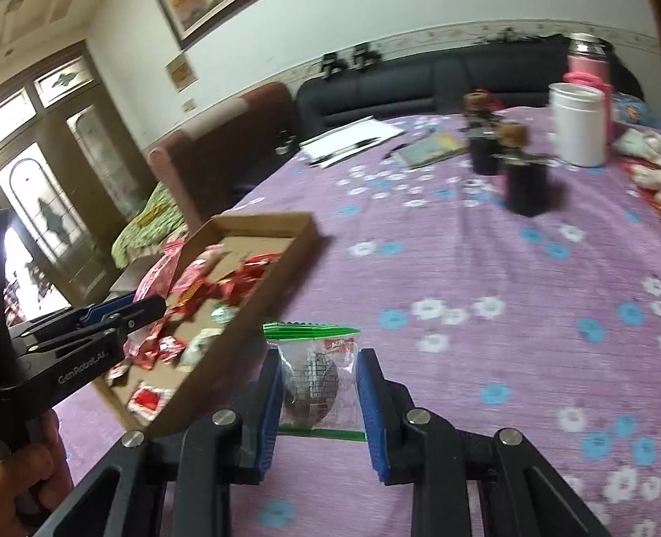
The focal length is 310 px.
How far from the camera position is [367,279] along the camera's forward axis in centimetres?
29.3

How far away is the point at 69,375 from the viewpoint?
10.2 centimetres

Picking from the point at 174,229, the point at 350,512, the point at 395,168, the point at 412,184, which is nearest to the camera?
the point at 350,512

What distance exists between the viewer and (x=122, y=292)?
49.16 inches

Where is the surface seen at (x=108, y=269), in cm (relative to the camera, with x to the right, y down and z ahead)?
(-227.6, -1.1, 257.4)

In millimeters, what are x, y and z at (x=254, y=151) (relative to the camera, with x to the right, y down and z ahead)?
(-413, -639, 1562)

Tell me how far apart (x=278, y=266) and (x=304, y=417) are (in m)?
0.213

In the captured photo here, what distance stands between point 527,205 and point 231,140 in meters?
1.491

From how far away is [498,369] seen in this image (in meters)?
0.179

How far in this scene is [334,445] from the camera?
179 millimetres

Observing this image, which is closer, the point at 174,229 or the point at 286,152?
the point at 286,152

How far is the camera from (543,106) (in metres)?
0.963

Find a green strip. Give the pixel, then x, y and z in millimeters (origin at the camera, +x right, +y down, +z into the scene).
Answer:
(313, 331), at (-7, 25, 124)

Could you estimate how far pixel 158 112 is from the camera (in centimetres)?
236.9

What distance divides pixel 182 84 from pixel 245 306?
2.648 meters

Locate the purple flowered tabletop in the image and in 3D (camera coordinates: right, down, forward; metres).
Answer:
(499, 251), at (0.157, -0.017, 0.256)

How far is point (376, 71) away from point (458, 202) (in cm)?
133.5

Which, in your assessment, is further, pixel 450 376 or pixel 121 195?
pixel 121 195

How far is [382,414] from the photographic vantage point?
0.079 metres
